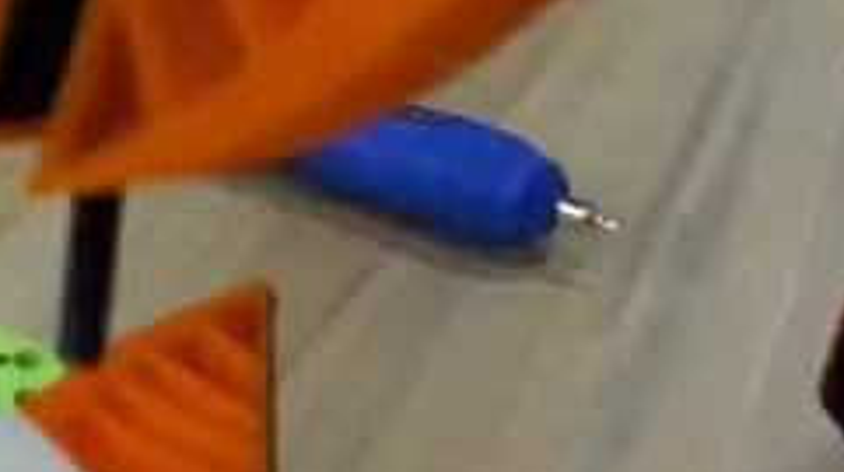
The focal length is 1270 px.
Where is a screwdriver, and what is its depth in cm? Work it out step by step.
Location: (432, 169)
Opposite edges: (440, 232), (480, 124)
Apparent size = sqrt((480 - 440)^2 + (232 - 124)^2) = 115 px
Physical size: about 4.5 cm
Distance from the camera = focal length * physical size / apparent size = 1270 * 4.5 / 115 = 49.7 cm
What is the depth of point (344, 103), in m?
0.112
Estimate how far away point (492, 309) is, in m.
0.480
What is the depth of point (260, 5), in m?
0.112
